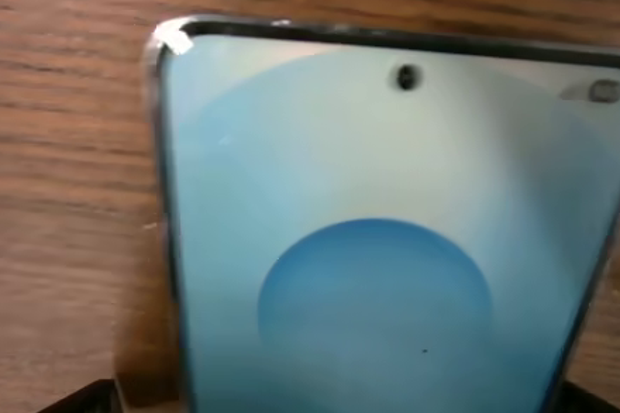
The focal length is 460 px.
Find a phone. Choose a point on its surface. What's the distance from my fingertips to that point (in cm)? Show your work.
Where the fingertips would meet: at (333, 404), depth ≈ 9.5 cm
Phone: at (403, 169), depth ≈ 6.6 cm
Forward = object depth − fingertip depth = 6.6 − 9.5 = -2.9 cm
Right of the fingertips ≈ 1.0 cm
Down from the fingertips ≈ -4.4 cm
Total distance = √(forward² + right² + down²) = √((-2.9)² + 1.0² + (-4.4)²) = 5.4 cm
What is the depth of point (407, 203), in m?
0.068
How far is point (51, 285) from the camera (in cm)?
8.8
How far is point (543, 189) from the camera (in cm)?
6.8
